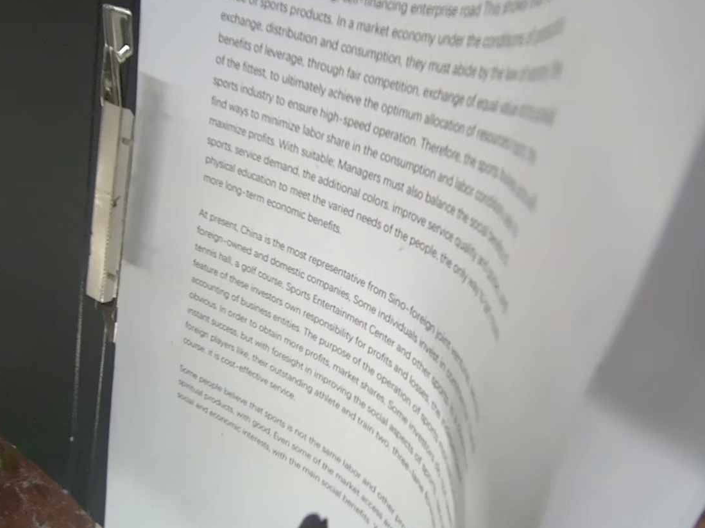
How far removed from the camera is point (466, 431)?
13.1cm

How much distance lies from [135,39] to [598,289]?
18.2 centimetres

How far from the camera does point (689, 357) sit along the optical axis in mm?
99

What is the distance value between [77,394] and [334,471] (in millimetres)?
158

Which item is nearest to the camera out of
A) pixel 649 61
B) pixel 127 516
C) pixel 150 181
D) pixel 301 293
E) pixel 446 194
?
pixel 649 61

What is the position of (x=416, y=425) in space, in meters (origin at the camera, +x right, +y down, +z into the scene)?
(0.022, 0.051, 0.140)

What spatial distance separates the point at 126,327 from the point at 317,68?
13.9cm

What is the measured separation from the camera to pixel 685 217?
97 mm

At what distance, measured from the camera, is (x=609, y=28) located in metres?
0.101

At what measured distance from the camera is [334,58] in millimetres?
139

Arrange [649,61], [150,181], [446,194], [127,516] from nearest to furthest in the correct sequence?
[649,61], [446,194], [150,181], [127,516]

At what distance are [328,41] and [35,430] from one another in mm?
265

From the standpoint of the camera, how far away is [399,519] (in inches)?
5.84

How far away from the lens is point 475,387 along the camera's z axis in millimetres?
128

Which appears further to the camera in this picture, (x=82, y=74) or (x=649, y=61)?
(x=82, y=74)

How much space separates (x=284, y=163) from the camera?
0.153 metres

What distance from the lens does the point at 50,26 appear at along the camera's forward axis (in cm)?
20.8

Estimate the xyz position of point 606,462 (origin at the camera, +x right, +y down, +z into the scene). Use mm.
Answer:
(71, 52, 112)

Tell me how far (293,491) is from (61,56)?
20.1 centimetres

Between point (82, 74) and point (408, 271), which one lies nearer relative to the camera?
point (408, 271)

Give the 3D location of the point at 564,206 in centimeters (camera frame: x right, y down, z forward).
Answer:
(5.5, -1.4, 11.0)

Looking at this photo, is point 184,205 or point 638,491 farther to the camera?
point 184,205

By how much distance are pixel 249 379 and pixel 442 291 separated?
8.8 cm
